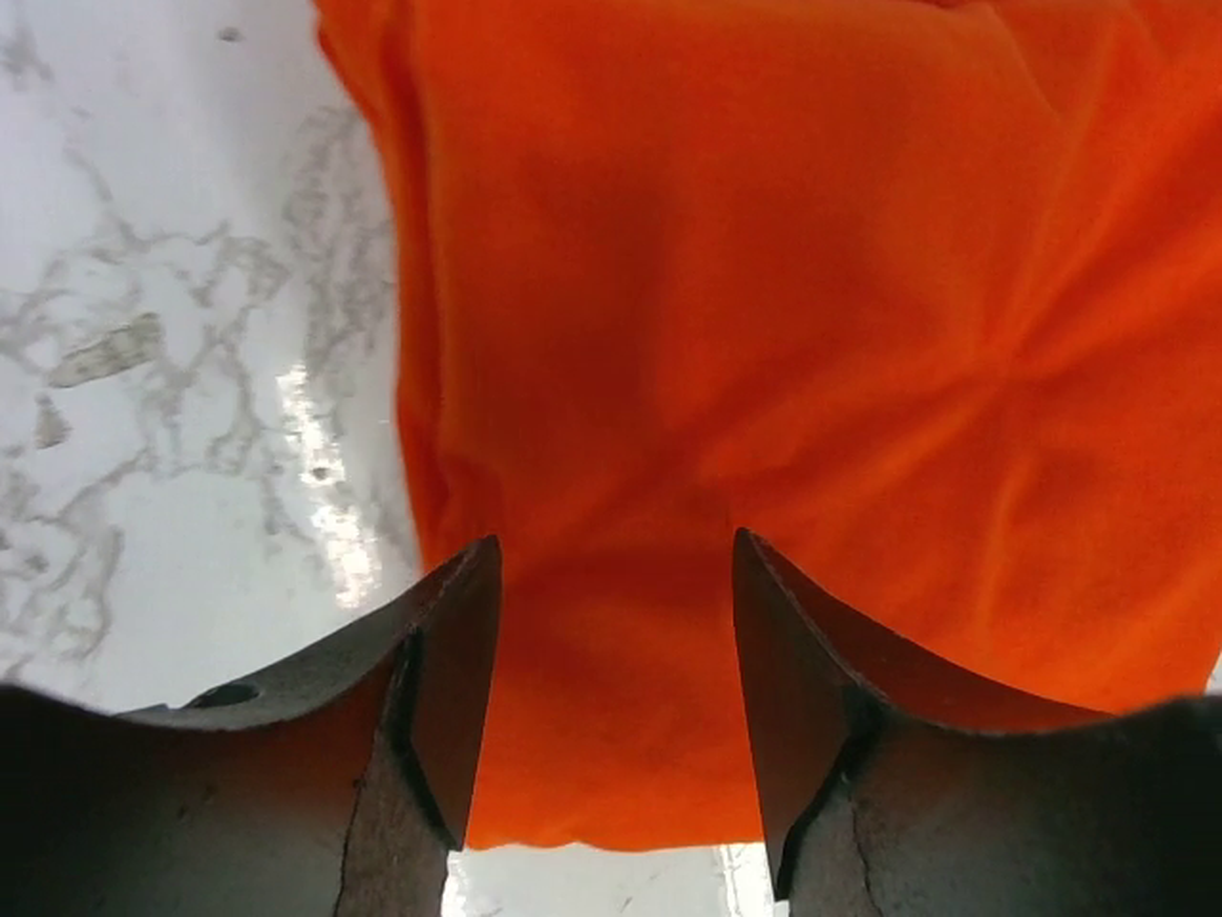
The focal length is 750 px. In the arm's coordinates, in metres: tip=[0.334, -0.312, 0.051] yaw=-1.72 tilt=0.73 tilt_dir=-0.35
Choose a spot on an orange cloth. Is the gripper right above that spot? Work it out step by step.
Orange cloth: pixel (850, 277)
Going straight down, the gripper lands at: (605, 539)
Gap right in the picture ≈ 0.048 m
Gap up in the picture ≈ 0.054 m
Picture right, in the arm's axes = (cos(yaw), sin(yaw)) = (cos(-1.72), sin(-1.72)) = (-0.149, -0.989)
Picture up, in the arm's axes = (-sin(yaw), cos(yaw)) = (0.989, -0.149)
Move = gap right · picture right + gap up · picture up = 0.048 · (-0.149, -0.989) + 0.054 · (0.989, -0.149) = (0.046, -0.056) m
Goal = tip + move = (0.334, -0.312) + (0.046, -0.056) = (0.380, -0.368) m
Length of the move = √(0.046² + (-0.056)²) = 0.072 m
Lined up (within 0.02 m)? 0.072 ≥ 0.02, so no
